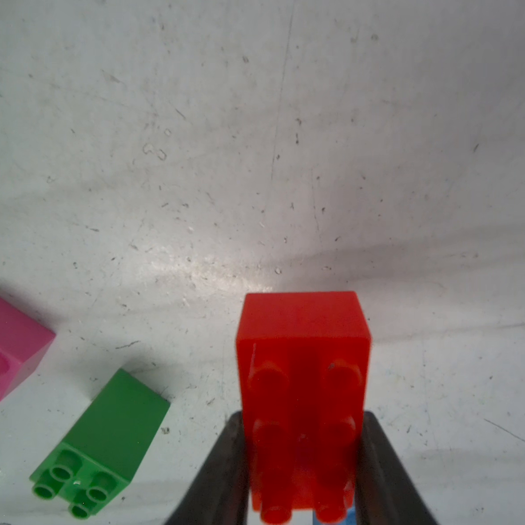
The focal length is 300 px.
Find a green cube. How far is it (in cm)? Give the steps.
Location: (91, 464)
Endpoints: (73, 425), (134, 474)
Span in pixels = √((134 − 73)² + (474 − 425)²) = 78 px
Physical span ≈ 3.1 cm
Depth = focal length × physical span ÷ span in pixels = 300 × 3.1 ÷ 78 = 11.9 cm
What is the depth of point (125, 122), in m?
0.109
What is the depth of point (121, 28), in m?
0.099
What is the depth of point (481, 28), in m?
0.095
